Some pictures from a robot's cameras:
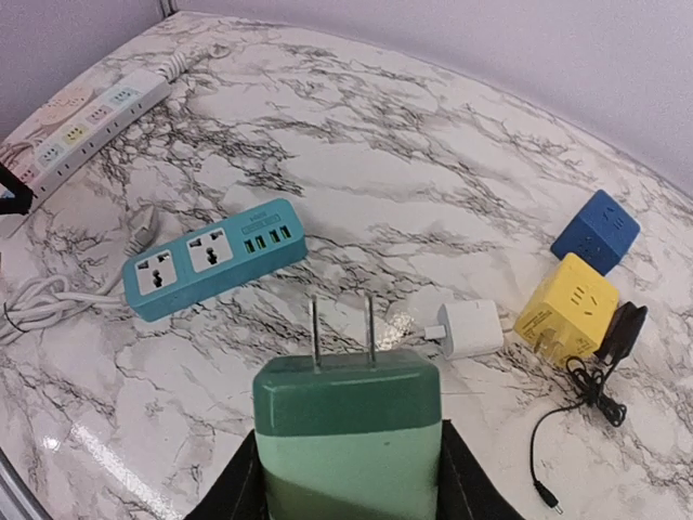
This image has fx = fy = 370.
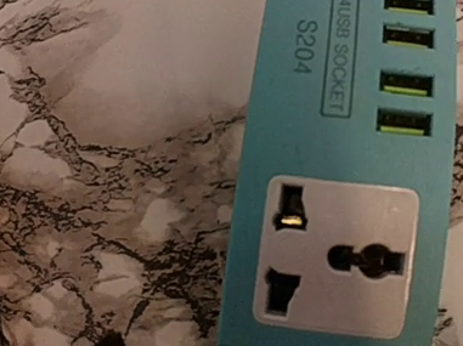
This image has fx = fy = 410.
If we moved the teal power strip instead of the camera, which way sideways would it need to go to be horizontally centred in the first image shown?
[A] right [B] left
A
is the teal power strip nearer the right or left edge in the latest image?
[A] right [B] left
A
